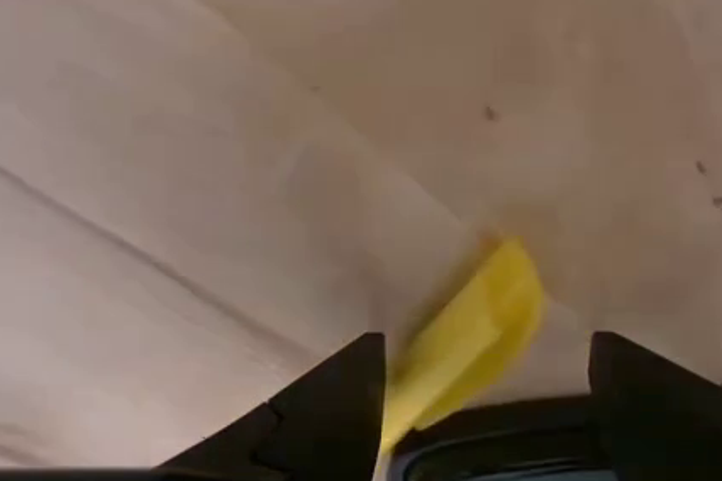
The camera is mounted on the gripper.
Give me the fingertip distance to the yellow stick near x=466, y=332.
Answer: 0.8 centimetres.
